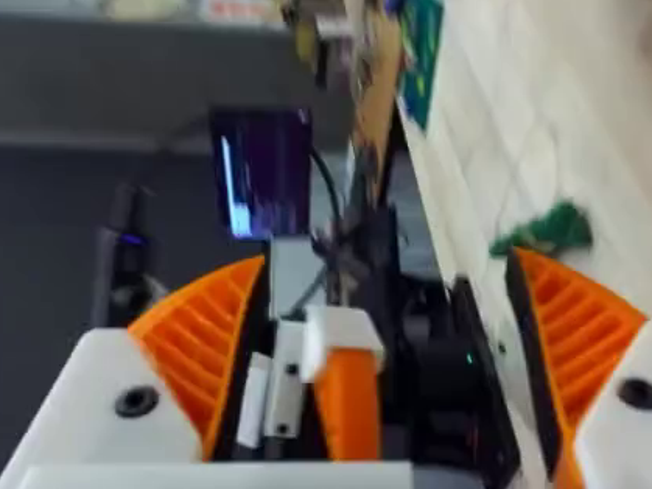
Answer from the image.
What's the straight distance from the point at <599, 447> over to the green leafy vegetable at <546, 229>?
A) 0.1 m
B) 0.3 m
B
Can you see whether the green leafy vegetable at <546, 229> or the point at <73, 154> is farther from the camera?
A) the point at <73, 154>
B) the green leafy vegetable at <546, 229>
A
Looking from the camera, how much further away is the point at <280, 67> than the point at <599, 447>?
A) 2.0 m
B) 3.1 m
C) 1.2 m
B
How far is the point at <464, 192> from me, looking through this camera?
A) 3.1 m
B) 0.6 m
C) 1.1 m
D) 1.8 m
B
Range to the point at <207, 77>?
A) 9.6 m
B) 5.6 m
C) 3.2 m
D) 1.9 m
C
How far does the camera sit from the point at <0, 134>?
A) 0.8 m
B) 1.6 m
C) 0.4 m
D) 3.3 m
D
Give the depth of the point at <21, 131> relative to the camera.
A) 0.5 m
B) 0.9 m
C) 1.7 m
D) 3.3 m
D
